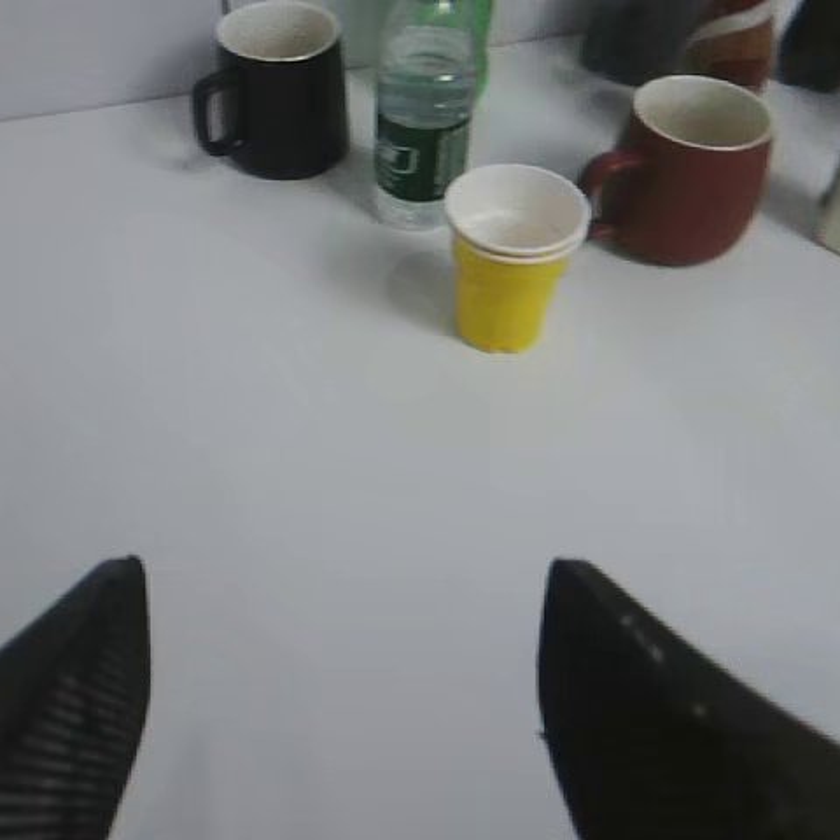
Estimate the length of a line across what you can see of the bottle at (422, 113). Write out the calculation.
Actual size: about 5.3 cm
Edges: (379, 111), (470, 116)
Size in pixels = sqrt((470 - 379)^2 + (116 - 111)^2) = 91 px
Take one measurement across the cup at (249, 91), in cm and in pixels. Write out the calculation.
Actual size: about 10.0 cm
Edges: (191, 95), (343, 86)
Size in pixels = sqrt((343 - 191)^2 + (95 - 86)^2) = 152 px
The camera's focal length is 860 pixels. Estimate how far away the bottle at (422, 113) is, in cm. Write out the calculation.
Distance = focal length * actual size / size in pixels = 860 * 5.3 / 91 = 50.1 cm
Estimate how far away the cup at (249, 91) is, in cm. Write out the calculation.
Distance = focal length * actual size / size in pixels = 860 * 10.0 / 152 = 56.6 cm
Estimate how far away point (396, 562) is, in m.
0.392
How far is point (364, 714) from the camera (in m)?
0.345
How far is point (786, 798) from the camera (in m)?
0.066
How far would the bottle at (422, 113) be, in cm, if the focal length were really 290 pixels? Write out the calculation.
Distance = focal length * actual size / size in pixels = 290 * 5.3 / 91 = 16.9 cm
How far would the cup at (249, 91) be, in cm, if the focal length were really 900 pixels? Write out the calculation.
Distance = focal length * actual size / size in pixels = 900 * 10.0 / 152 = 59.2 cm
